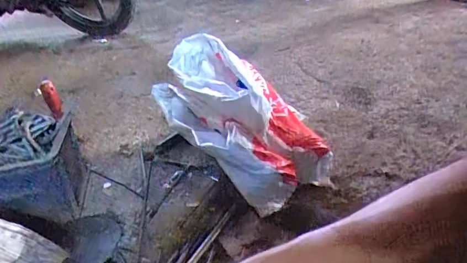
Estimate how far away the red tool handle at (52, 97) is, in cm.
84.0
